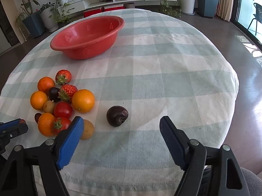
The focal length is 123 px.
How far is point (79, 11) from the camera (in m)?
1.989
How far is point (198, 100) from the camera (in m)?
0.168
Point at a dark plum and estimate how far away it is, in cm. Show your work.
Pixel: (117, 116)
Edges: (108, 123), (124, 107)
Apparent size = √((124 − 108)² + (123 − 107)²) = 23 px
Actual size ≈ 3.0 cm
Depth = focal length × actual size / apparent size = 123 × 3.0 / 23 = 16.0 cm
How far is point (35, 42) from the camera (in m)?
1.906
